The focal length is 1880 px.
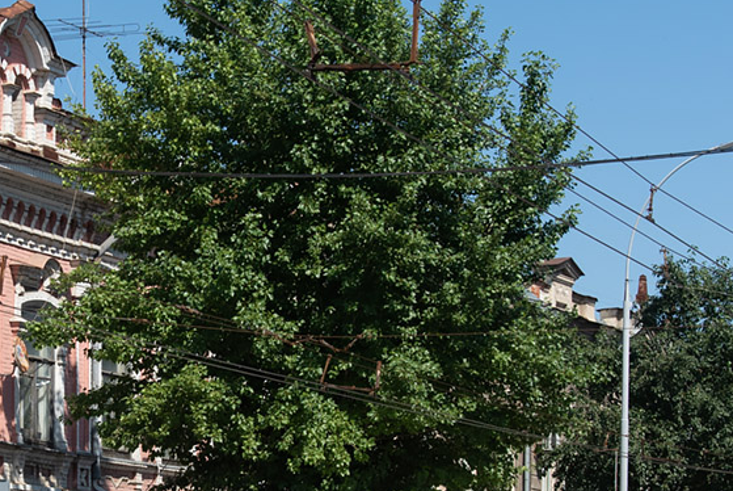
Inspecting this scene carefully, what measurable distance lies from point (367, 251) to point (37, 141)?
8.48 m

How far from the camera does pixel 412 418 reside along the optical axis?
26.9 m

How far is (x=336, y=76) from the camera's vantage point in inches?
1057

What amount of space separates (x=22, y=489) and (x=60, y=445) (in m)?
1.73

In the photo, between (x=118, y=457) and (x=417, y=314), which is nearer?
(x=417, y=314)

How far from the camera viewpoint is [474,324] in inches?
1090

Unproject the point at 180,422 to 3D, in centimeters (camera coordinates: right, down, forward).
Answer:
(-272, 258, 2745)

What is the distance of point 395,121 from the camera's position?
27064 mm

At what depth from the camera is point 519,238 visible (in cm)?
2925

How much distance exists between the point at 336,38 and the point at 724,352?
19.7 metres

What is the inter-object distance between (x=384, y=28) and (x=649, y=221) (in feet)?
32.4

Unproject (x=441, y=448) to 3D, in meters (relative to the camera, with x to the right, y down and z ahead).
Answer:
(1.17, 3.17, 29.55)

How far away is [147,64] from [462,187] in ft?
16.7

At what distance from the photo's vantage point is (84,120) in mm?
30685

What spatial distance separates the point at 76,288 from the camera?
34.3 m

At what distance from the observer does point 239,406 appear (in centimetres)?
2773

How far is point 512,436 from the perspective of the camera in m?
29.6

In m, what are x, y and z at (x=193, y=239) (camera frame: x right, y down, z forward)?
(-2.56, -0.09, 27.83)

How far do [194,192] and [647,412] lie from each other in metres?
19.5

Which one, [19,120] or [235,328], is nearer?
[235,328]

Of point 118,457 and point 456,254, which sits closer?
point 456,254
